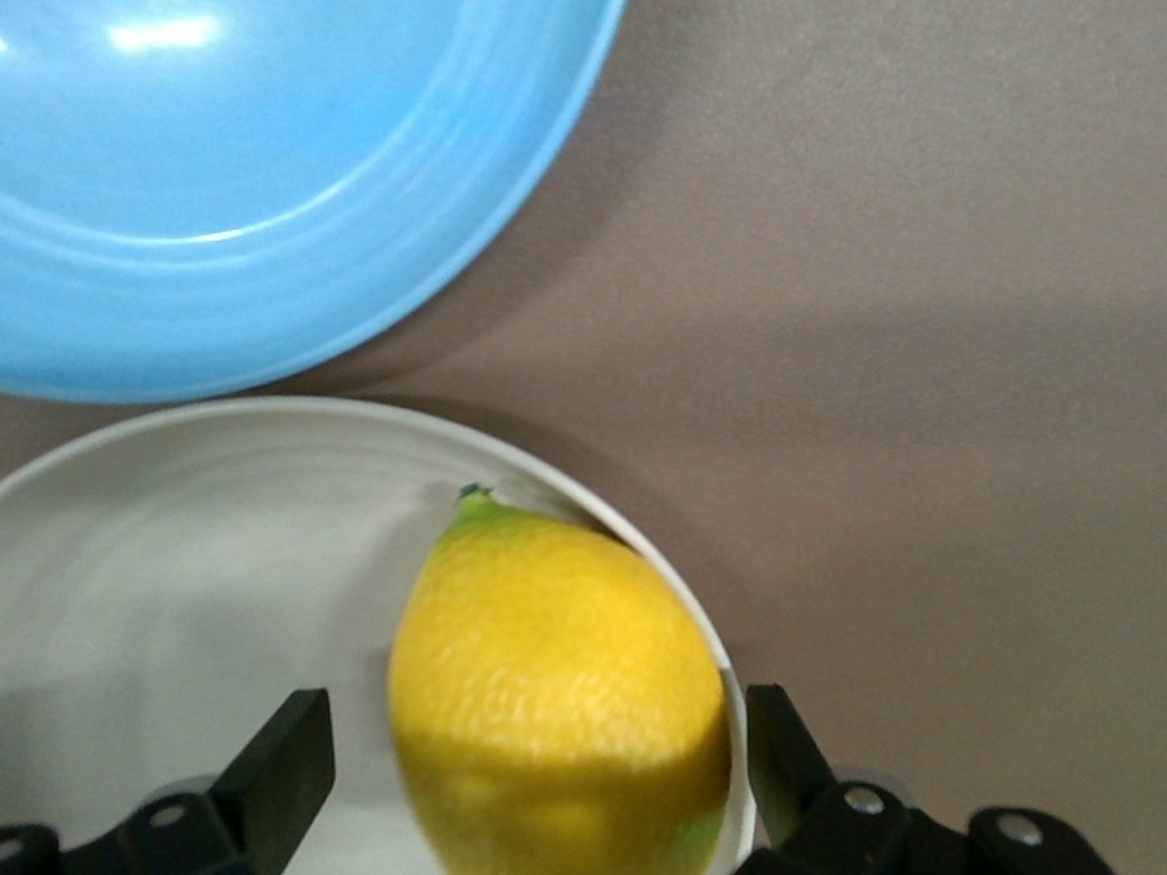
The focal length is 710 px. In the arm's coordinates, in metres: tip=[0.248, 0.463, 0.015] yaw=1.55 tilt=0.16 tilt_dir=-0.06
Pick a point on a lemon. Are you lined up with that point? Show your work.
Lemon: pixel (557, 702)
Where the gripper would land: (541, 697)
Error right in the image ≈ 0.005 m
Error up in the image ≈ 0.025 m
Image right, in the arm's axes = (cos(yaw), sin(yaw)) = (cos(1.55), sin(1.55)) = (0.021, 1.000)
Image up, in the arm's axes = (-sin(yaw), cos(yaw)) = (-1.000, 0.021)
Move = error right × image right + error up × image up = 0.005 × (0.021, 1.000) + 0.025 × (-1.000, 0.021) = (-0.025, 0.006) m
Goal = tip + move = (0.248, 0.463) + (-0.025, 0.006) = (0.223, 0.469) m
Distance to move = √((-0.025)² + 0.006²) = 0.026 m
Lined up (within 0.02 m)? 0.026 ≥ 0.02, so no
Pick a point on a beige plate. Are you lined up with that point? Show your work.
Beige plate: pixel (201, 566)
Where the gripper would land: (541, 697)
Error right in the image ≈ -0.084 m
Error up in the image ≈ 0.026 m
Image right, in the arm's axes = (cos(yaw), sin(yaw)) = (cos(1.55), sin(1.55)) = (0.021, 1.000)
Image up, in the arm's axes = (-sin(yaw), cos(yaw)) = (-1.000, 0.021)
Move = error right × image right + error up × image up = -0.084 × (0.021, 1.000) + 0.026 × (-1.000, 0.021) = (-0.028, -0.083) m
Goal = tip + move = (0.248, 0.463) + (-0.028, -0.083) = (0.220, 0.380) m
Distance to move = √((-0.028)² + (-0.083)²) = 0.088 m
Lined up (within 0.02 m)? 0.088 ≥ 0.02, so no
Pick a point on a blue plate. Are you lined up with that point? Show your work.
Blue plate: pixel (274, 181)
Where the gripper would land: (541, 697)
Error right in the image ≈ -0.055 m
Error up in the image ≈ 0.115 m
Image right, in the arm's axes = (cos(yaw), sin(yaw)) = (cos(1.55), sin(1.55)) = (0.021, 1.000)
Image up, in the arm's axes = (-sin(yaw), cos(yaw)) = (-1.000, 0.021)
Move = error right × image right + error up × image up = -0.055 × (0.021, 1.000) + 0.115 × (-1.000, 0.021) = (-0.116, -0.053) m
Goal = tip + move = (0.248, 0.463) + (-0.116, -0.053) = (0.132, 0.410) m
Distance to move = √((-0.116)² + (-0.053)²) = 0.128 m
Lined up (within 0.02 m)? 0.128 ≥ 0.02, so no
